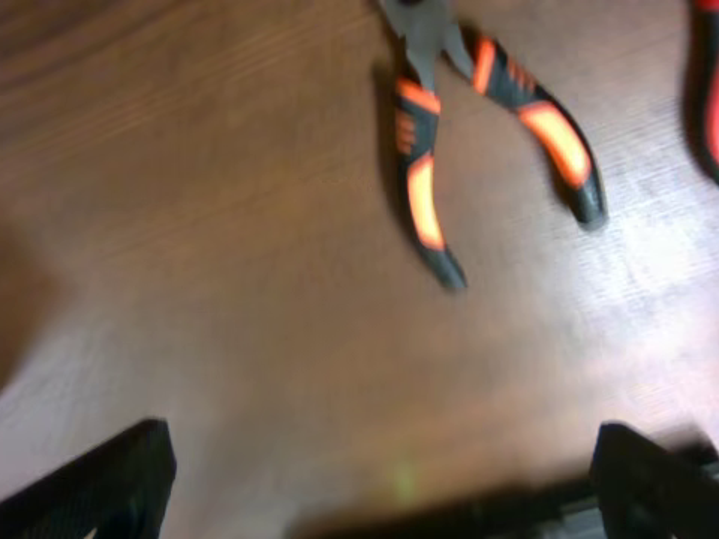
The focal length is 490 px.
Operator: Looking at the gripper, is the long-nose pliers at (474, 65) off to its left or its right? Tell me briefly.
Robot: Should be right.
Operator: in gripper-cam coordinates, is the long-nose pliers at (474, 65) an up move or a down move? Answer in a sentence.
Robot: Nudge it up.
Operator: What's the along-axis gap between the gripper tips and the long-nose pliers at (474, 65)? Tell me briefly.
Robot: About 11.6 cm along the axis.
